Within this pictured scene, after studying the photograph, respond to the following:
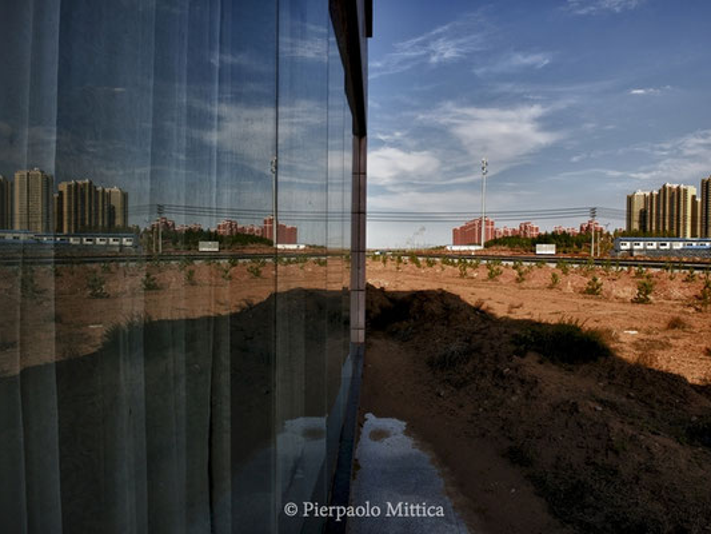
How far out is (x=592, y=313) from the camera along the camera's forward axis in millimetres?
9751

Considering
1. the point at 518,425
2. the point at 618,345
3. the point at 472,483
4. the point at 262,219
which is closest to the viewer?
the point at 262,219

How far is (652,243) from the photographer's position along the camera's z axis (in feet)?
132

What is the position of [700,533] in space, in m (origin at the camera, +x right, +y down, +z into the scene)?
(1.92, 1.48, 2.45)

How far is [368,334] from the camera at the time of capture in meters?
7.53

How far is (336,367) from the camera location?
9.17 feet

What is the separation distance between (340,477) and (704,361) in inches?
240

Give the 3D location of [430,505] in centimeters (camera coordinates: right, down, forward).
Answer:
(45, 142, 267)

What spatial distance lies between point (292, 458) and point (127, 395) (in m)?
1.00

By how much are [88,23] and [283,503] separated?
1219 millimetres

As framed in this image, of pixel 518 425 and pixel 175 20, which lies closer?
pixel 175 20

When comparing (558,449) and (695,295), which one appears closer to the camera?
(558,449)

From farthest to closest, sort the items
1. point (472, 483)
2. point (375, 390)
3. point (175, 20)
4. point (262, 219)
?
point (375, 390)
point (472, 483)
point (262, 219)
point (175, 20)

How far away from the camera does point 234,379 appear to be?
818 millimetres

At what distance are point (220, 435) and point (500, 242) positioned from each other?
53418 mm

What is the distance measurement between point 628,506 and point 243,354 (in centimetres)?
296

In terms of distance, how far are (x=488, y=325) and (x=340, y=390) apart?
4.56 meters

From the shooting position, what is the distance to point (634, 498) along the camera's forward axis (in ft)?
9.24

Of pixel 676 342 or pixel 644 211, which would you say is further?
pixel 644 211

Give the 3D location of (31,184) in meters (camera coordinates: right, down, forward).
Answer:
(-0.26, -0.07, 0.37)

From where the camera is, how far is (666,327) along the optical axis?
8298 mm

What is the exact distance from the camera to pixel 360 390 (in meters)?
4.47

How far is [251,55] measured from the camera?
875 mm
